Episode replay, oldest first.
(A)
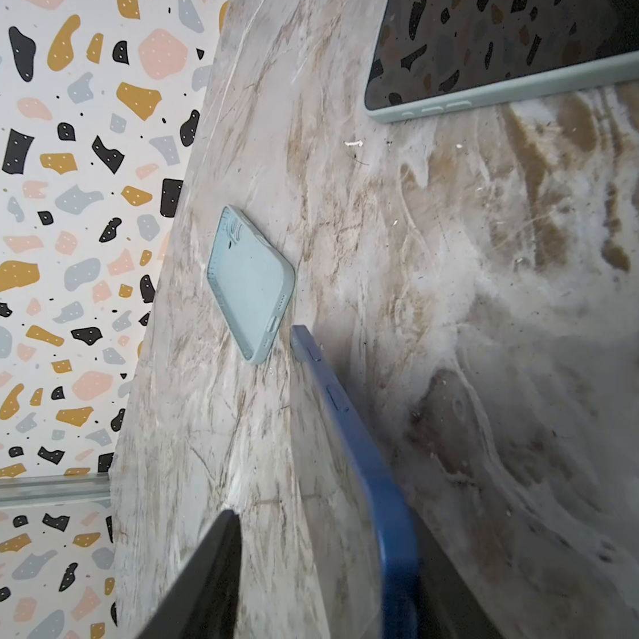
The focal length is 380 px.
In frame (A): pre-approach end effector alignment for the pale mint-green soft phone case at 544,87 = 0.075 m right, 0.092 m up
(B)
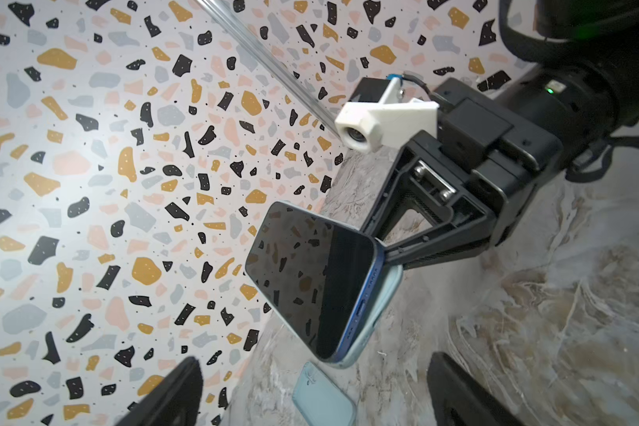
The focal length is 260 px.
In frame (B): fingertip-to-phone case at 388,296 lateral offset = 0.044 m right
